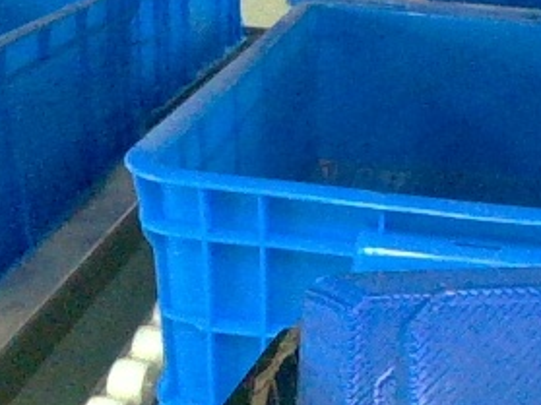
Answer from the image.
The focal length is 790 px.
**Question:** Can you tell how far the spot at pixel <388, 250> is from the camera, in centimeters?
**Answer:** Approximately 33.6 centimeters.

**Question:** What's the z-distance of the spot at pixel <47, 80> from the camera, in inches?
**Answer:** Roughly 24.7 inches from the viewpoint.

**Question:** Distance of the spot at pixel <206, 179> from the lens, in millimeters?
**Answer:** The spot at pixel <206, 179> sits about 347 millimeters away.

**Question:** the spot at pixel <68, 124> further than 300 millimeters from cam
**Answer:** Yes.

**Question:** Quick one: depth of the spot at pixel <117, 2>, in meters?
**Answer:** The spot at pixel <117, 2> sits about 0.755 meters away.

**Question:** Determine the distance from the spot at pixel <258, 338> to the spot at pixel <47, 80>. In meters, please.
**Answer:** 0.331 meters or so.

